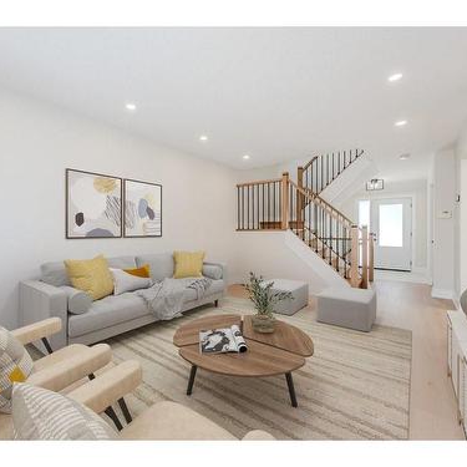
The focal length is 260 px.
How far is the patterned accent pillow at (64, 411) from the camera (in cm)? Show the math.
Opposite edges: (12, 430), (116, 431)
Actual span: about 25.9 cm
Apparent span = sqrt((116 - 12)^2 + (431 - 430)^2) = 104 px
Distance from the camera = focal length * actual span / apparent span = 260 * 25.9 / 104 = 64.8 cm
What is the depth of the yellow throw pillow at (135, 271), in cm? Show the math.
Opposite edges: (124, 270), (149, 270)
Actual span: about 33.8 cm
Apparent span = 149 - 124 = 25 px
Distance from the camera = focal length * actual span / apparent span = 260 * 33.8 / 25 = 351.5 cm
